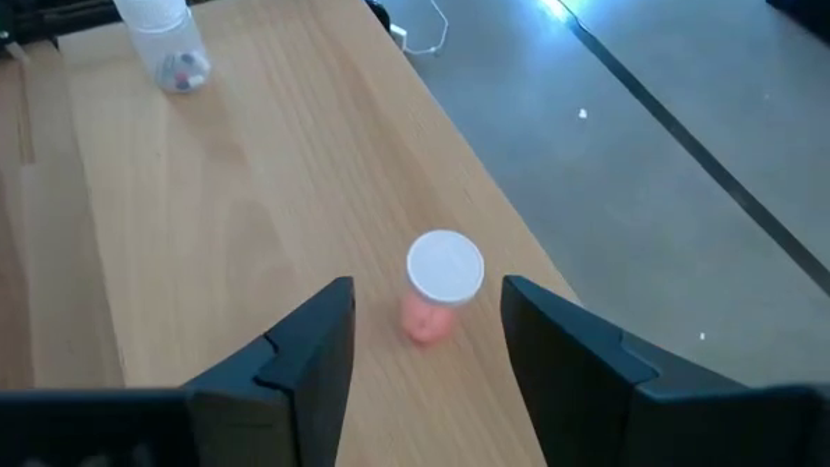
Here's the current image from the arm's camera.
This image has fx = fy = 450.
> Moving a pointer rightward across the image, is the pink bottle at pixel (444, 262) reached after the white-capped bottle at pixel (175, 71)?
yes
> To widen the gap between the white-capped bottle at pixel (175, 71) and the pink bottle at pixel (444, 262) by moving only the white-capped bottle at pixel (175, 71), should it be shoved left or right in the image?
left
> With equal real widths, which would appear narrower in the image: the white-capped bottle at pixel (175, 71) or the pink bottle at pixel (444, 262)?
the white-capped bottle
